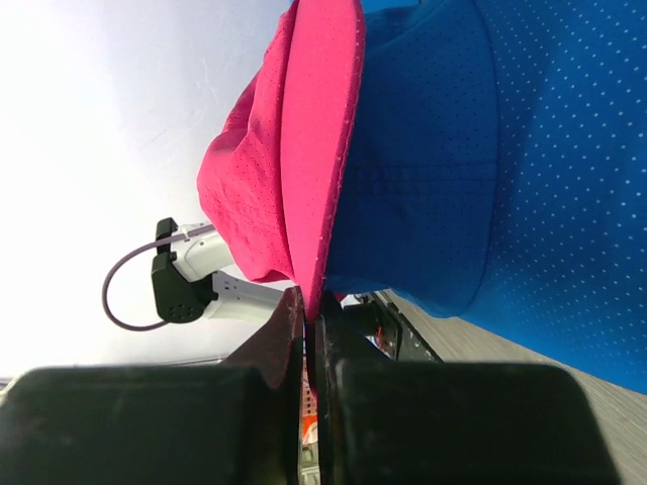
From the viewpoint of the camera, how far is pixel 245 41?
835 millimetres

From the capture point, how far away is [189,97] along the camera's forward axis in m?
0.851

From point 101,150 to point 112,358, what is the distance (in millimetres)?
530

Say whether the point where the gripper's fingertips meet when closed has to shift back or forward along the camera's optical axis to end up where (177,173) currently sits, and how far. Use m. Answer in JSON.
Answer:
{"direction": "forward", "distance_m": 0.750}

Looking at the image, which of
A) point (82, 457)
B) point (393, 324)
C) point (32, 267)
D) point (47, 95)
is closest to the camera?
point (82, 457)

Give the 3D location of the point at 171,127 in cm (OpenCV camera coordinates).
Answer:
(-32.0, -26.1, 86.4)

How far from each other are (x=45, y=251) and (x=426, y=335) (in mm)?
850

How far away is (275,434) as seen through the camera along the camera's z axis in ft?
0.188

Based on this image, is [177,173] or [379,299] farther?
[177,173]

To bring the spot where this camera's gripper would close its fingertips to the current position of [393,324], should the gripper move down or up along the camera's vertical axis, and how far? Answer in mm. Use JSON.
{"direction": "down", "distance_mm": 110}

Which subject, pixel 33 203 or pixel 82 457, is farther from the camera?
pixel 33 203

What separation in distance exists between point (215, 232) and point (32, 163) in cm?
59.4

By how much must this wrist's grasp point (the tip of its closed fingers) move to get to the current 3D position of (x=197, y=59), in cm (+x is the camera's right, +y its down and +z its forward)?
(-25.1, -41.3, 67.9)

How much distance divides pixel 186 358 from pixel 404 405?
1.131 m

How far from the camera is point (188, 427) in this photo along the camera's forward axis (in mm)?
31

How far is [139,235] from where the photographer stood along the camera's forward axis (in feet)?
3.047

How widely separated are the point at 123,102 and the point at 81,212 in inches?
10.39

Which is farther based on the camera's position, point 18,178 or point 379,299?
point 18,178

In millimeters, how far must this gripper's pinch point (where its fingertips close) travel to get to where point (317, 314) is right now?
39

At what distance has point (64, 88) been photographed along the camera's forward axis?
796 mm

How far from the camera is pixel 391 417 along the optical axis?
3.1 cm

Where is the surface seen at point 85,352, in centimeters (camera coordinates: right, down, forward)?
(-59.1, 26.7, 99.9)

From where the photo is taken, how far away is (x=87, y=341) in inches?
38.95

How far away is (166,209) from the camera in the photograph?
0.921 metres

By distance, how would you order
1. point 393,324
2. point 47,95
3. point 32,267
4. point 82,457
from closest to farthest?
point 82,457 → point 393,324 → point 47,95 → point 32,267

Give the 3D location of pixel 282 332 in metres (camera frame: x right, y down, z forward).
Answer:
(-0.009, 0.021, 0.096)

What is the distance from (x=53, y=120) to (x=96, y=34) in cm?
19.6
